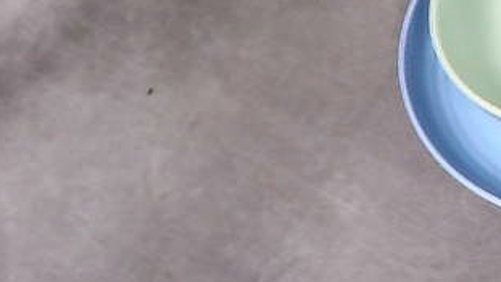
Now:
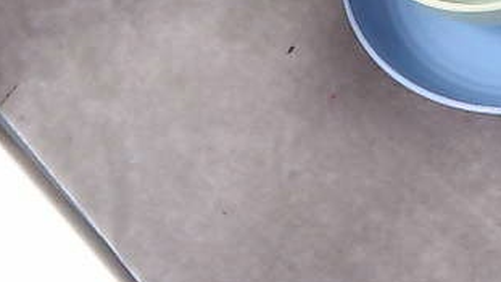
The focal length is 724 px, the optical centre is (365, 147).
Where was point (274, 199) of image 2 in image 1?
[147, 220]
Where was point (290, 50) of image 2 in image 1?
[149, 91]
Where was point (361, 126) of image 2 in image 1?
[220, 144]
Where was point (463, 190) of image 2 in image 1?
[312, 180]
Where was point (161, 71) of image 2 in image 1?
[30, 130]
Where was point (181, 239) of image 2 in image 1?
[61, 273]
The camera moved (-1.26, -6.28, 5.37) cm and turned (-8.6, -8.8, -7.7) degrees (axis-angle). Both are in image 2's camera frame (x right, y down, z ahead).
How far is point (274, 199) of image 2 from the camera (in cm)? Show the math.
Same point in image 1: (147, 220)
Lens distortion: small
Corrected for the turn = (147, 220) rotated by (8.6, 8.8, 7.7) degrees = (264, 89)
Disparity in y = 89 - 199 = -110 px
Pixels from centre = 89 - 147 = -58 px
Depth = (focal length · move down - pixels from centre · move ahead) / disparity = (724 · (-6.28) - (-58) · 5.37) / (-110) = (-4546.72 - (-311.46)) / (-110) = -4235.26 / (-110) = 38.5 cm
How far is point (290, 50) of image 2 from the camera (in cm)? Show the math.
Same point in image 1: (149, 91)
Lens distortion: small
Corrected for the turn = (149, 91) rotated by (8.6, 8.8, 7.7) degrees = (278, -38)
Disparity in y = -38 - 50 = -88 px
Pixels from centre = -38 - 147 = -185 px
Depth = (focal length · move down - pixels from centre · move ahead) / disparity = (724 · (-6.28) - (-185) · 5.37) / (-88) = (-4546.72 - (-993.45)) / (-88) = -3553.27 / (-88) = 40.4 cm
